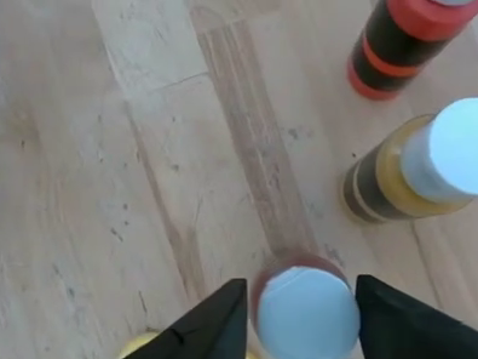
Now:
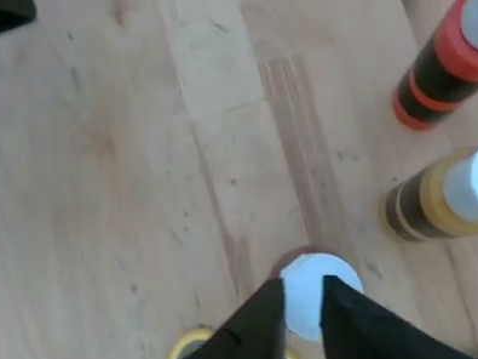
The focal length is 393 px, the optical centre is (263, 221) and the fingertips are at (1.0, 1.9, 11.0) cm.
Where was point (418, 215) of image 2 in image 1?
[376, 194]
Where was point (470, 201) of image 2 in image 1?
[429, 176]
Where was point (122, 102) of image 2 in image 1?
[44, 82]
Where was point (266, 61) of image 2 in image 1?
[207, 30]
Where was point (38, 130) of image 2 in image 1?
out of view
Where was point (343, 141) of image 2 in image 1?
[295, 117]
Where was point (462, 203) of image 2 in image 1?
[421, 178]
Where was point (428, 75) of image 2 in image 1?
[383, 37]
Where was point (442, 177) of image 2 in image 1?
[399, 150]
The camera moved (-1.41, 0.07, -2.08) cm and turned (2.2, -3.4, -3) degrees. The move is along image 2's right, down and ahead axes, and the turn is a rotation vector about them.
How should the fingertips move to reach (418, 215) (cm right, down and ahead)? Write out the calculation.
Match in image 1: (376, 194)
Lens distortion: small
Without the rotation = (376, 194) rotated by (-2.2, 3.4, 3) degrees = (402, 215)
Parallax in x = 402 - 418 = -16 px
Pixels from centre = 402 - 263 = 139 px
Depth = (focal length * move right - pixels from centre * move ahead) / parallax = (393 * (-1.41) - 139 * (-2.08)) / (-16) = (-554.13 - (-289.12)) / (-16) = -265.01 / (-16) = 16.6 cm
Right of the camera = (x - centre x) * depth / focal length = (418 - 263) * 16.6 / 393 = 6.5 cm
Down from the camera = (y - centre y) * depth / focal length = (215 - 221) * 16.6 / 393 = -0.3 cm
From the fingertips = (right, down, depth) - fingertips = (6.5, -0.3, 16.6) - (1.0, 1.9, 11.0) = (5.5, -2.2, 5.6) cm
Between the fingers? no
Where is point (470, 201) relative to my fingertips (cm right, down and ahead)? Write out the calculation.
Match in image 1: (429, 176)
Lens distortion: small
Without the rotation = (429, 176) rotated by (-2.2, 3.4, 3) degrees = (458, 200)
Parallax in x = 458 - 470 = -12 px
Pixels from centre = 458 - 263 = 195 px
Depth = (focal length * move right - pixels from centre * move ahead) / parallax = (393 * (-1.41) - 195 * (-2.08)) / (-12) = (-554.13 - (-405.6)) / (-12) = -148.53 / (-12) = 12.4 cm
Right of the camera = (x - centre x) * depth / focal length = (470 - 263) * 12.4 / 393 = 6.5 cm
Down from the camera = (y - centre y) * depth / focal length = (201 - 221) * 12.4 / 393 = -0.6 cm
From the fingertips = (right, down, depth) - fingertips = (6.5, -0.6, 12.4) - (1.0, 1.9, 11.0) = (5.5, -2.5, 1.4) cm
Between the fingers? no
